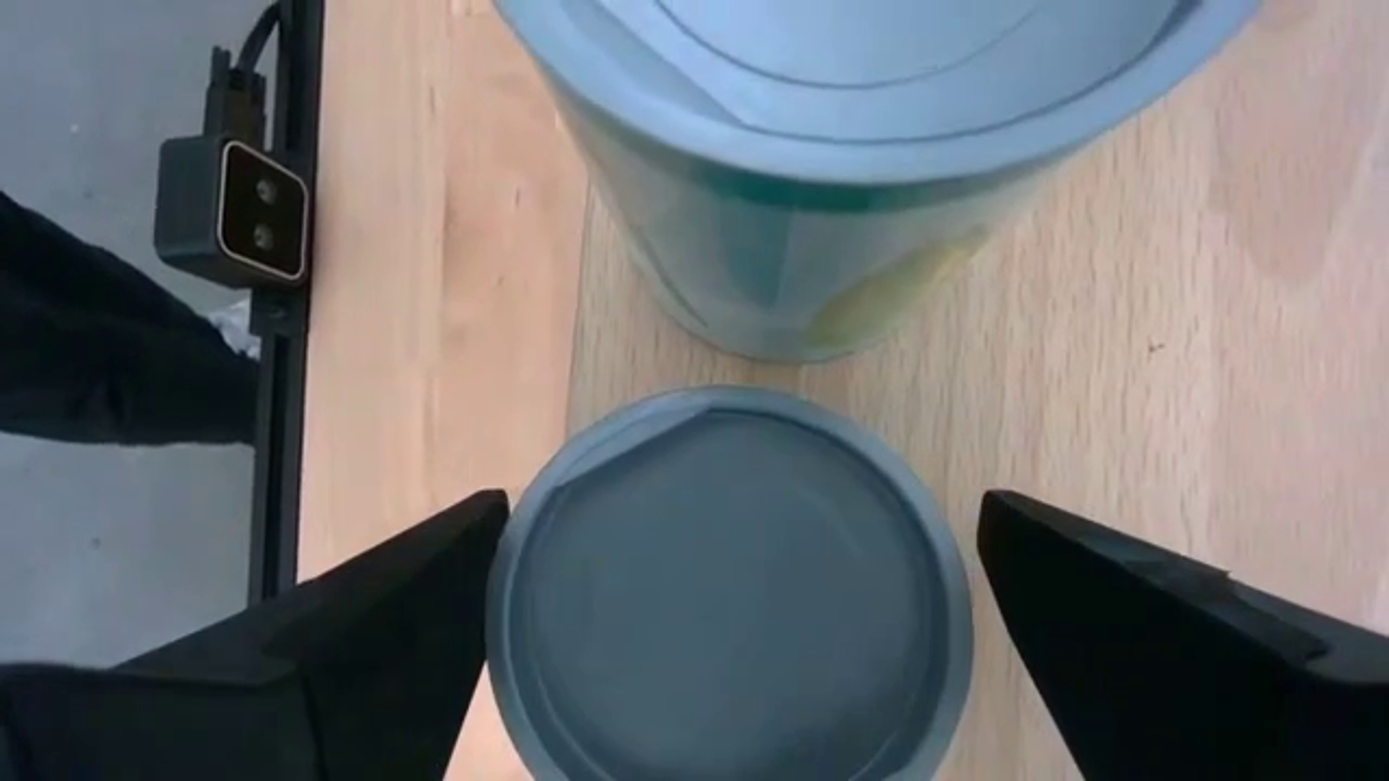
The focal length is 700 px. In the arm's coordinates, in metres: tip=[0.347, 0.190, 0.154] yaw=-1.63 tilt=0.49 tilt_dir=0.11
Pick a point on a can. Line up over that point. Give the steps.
Can: at (728, 586)
Where the gripper would land: (755, 515)
Gap right in the picture ≈ -0.004 m
Gap up in the picture ≈ -0.010 m
Picture right, in the arm's axes = (cos(yaw), sin(yaw)) = (cos(-1.63), sin(-1.63)) = (-0.059, -0.998)
Picture up, in the arm's axes = (-sin(yaw), cos(yaw)) = (0.998, -0.059)
Move = gap right × picture right + gap up × picture up = -0.004 × (-0.059, -0.998) + (-0.010) × (0.998, -0.059) = (-0.010, 0.005) m
Goal = tip + move = (0.347, 0.190) + (-0.010, 0.005) = (0.337, 0.195) m
Length of the move = √((-0.010)² + 0.005²) = 0.011 m
Lined up before moving (within 0.02 m)? 0.011 < 0.02, so yes
